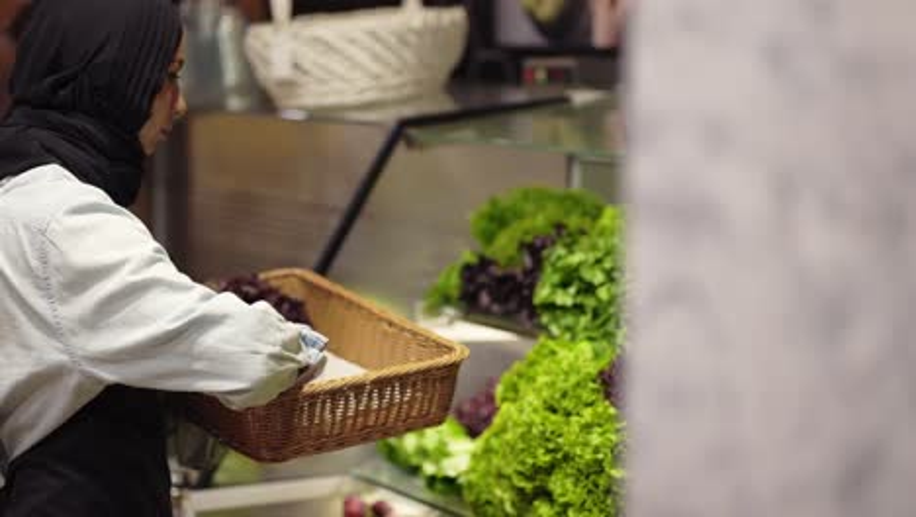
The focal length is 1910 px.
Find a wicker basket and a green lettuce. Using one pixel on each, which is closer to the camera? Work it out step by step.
Wicker basket: pixel (349, 400), depth ≈ 265.8 cm
Green lettuce: pixel (586, 282), depth ≈ 310.8 cm
Compare the depths: 265.8 < 310.8
Answer: wicker basket
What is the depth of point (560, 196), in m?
3.357
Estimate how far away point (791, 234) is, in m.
1.663
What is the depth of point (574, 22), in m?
4.285
